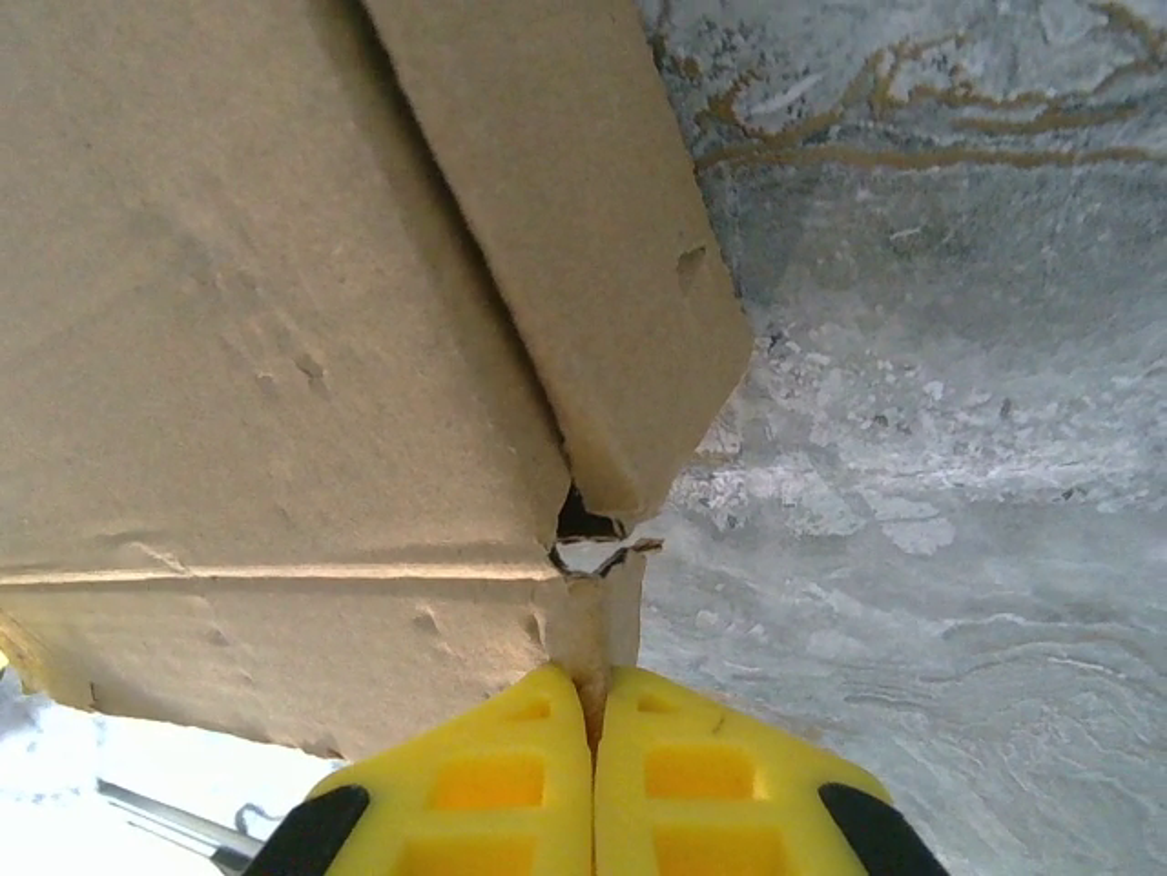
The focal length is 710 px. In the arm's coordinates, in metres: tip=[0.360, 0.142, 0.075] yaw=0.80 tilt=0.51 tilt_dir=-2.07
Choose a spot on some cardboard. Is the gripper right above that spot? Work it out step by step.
Cardboard: at (330, 345)
Spot straight below the gripper: (740, 466)
Offset right in the image ≈ -0.033 m
Offset up in the image ≈ 0.046 m
Image right, in the arm's axes = (cos(yaw), sin(yaw)) = (cos(0.80), sin(0.80)) = (0.697, 0.717)
Image up, in the arm's axes = (-sin(yaw), cos(yaw)) = (-0.717, 0.697)
Move = offset right * image right + offset up * image up = -0.033 * (0.697, 0.717) + 0.046 * (-0.717, 0.697) = (-0.056, 0.008) m
Goal = tip + move = (0.360, 0.142) + (-0.056, 0.008) = (0.304, 0.150) m
Distance to move = sqrt((-0.056)^2 + 0.008^2) = 0.057 m
Lined up (within 0.02 m)? 0.057 >= 0.02, so no
